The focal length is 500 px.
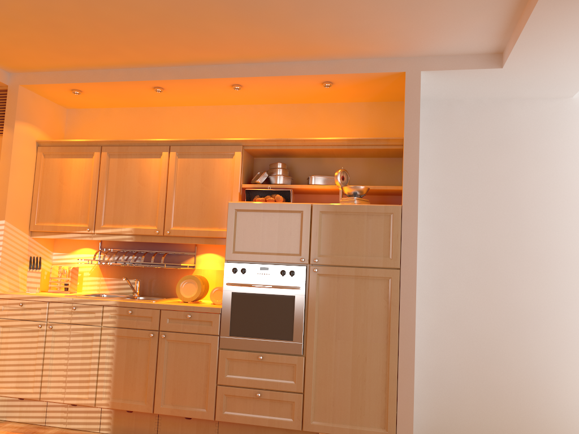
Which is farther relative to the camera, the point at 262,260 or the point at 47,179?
the point at 47,179

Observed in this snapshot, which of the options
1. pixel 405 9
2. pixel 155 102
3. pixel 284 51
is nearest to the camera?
pixel 405 9

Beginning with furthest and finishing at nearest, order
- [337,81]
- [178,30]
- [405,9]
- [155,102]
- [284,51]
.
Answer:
[155,102] → [337,81] → [284,51] → [178,30] → [405,9]

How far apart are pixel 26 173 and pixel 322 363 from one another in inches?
111

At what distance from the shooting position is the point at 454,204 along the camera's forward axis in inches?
149

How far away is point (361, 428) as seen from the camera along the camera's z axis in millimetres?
3183

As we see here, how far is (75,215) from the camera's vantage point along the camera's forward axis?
407cm

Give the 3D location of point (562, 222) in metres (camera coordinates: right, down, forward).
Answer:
(1.97, 0.04, 3.62)

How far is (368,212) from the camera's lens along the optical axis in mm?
3316

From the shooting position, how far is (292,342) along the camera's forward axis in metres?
3.33

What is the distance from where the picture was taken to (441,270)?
12.3ft

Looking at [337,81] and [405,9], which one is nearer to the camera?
[405,9]

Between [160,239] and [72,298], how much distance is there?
0.76 meters

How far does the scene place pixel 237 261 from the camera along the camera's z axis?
11.4 ft

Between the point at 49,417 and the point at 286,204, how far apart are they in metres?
2.38

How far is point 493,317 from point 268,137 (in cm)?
222

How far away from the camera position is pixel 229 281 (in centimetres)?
347

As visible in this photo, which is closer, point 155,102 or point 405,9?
point 405,9

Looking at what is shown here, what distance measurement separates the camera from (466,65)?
10.8 feet

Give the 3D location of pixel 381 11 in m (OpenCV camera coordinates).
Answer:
(0.52, -1.15, 2.79)

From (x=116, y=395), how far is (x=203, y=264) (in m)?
1.17

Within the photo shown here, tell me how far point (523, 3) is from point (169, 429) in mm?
3464

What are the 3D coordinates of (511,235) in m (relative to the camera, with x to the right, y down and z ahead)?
(1.63, 0.13, 3.68)
